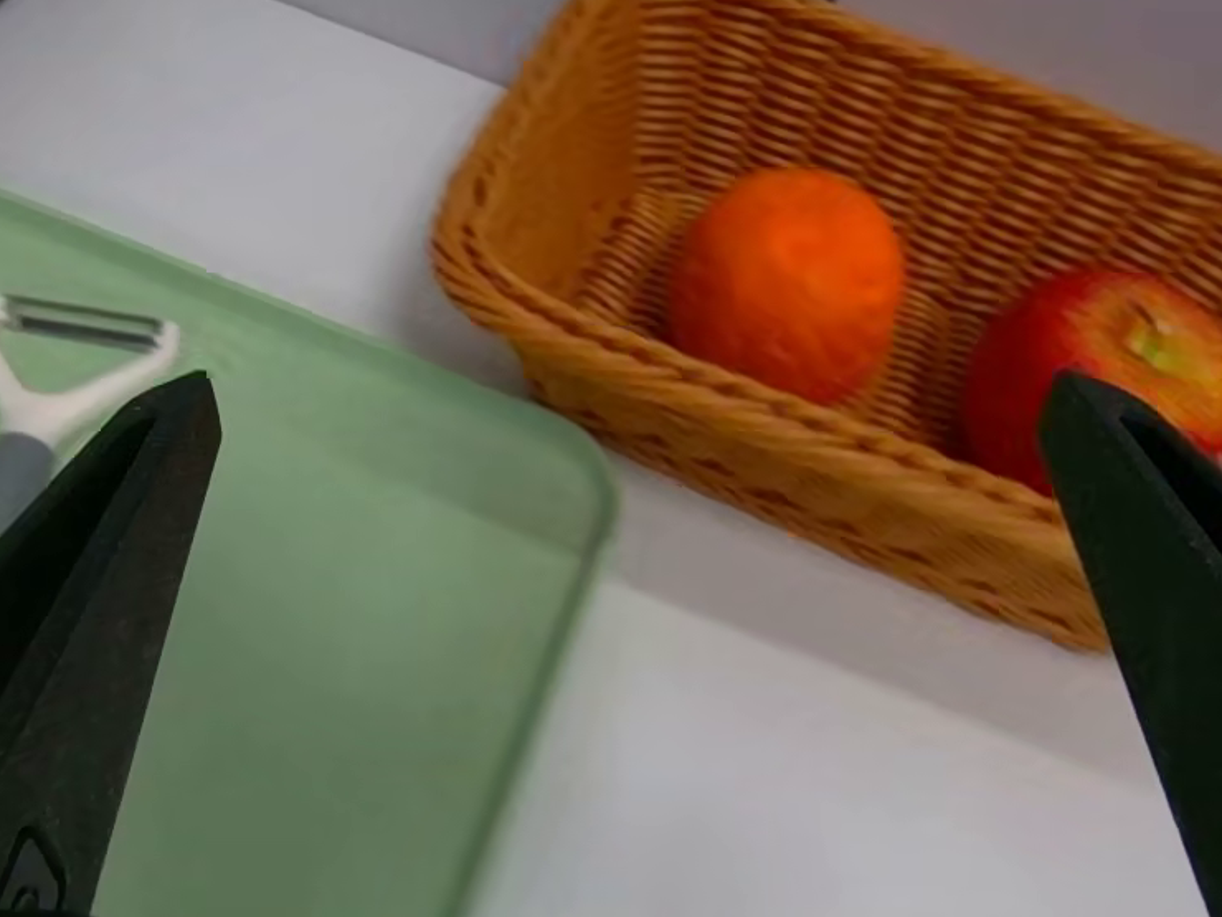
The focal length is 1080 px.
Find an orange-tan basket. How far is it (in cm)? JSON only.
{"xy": [702, 75], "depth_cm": 40.5}
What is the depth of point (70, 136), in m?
0.409
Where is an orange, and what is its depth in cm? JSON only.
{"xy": [791, 260], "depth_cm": 31.9}
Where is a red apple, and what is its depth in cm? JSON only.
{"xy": [1098, 323], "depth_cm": 32.2}
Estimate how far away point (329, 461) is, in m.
0.345
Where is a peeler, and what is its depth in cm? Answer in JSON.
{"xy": [42, 417], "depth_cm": 32.3}
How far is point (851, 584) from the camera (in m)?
0.355
